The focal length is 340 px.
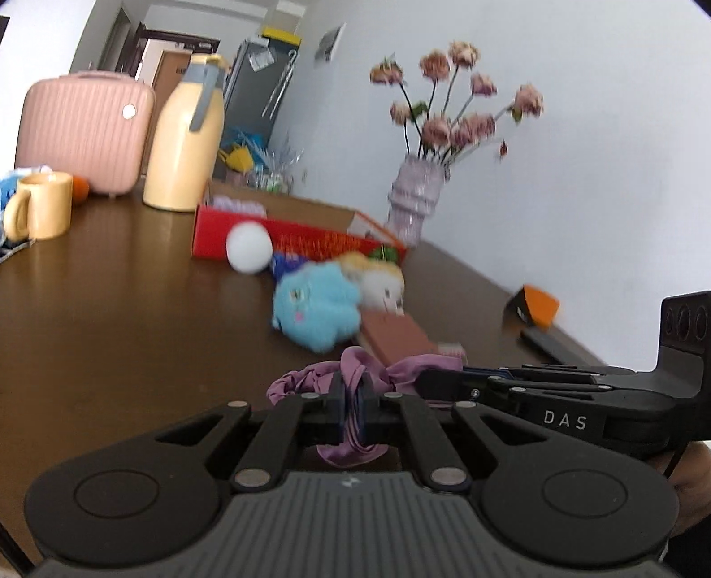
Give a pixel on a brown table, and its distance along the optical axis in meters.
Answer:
(107, 320), 0.239 meters

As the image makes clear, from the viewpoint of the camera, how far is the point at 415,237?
0.913 meters

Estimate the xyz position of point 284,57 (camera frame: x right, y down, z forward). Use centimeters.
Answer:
(-67.8, -224.0, 262.1)

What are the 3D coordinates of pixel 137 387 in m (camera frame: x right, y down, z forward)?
(-0.155, 0.069, 0.194)

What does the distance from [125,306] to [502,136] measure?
3.318 ft

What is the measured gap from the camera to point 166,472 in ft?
0.169

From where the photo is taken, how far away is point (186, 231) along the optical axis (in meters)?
0.487

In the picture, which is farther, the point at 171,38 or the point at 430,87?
the point at 171,38

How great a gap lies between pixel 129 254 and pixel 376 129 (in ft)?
4.488

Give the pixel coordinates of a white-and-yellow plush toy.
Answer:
(380, 282)

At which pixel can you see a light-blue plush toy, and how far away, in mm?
(316, 306), 314 mm

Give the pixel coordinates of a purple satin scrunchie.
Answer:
[354, 371]

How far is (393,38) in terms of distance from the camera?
54.01 inches

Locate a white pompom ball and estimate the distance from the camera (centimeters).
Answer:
(248, 248), 40.5 centimeters

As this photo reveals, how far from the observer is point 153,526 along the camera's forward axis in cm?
3.7

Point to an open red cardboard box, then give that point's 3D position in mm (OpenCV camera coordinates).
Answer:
[309, 241], at (-66, -67, 473)

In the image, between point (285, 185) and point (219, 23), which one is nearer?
point (285, 185)

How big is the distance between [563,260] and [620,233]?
170 millimetres

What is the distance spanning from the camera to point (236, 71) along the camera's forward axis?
2513mm

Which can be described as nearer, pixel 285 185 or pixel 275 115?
pixel 285 185

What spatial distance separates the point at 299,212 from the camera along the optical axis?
2.201 ft

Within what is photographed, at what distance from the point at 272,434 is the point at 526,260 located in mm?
877

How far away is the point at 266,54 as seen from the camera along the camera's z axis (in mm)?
2530
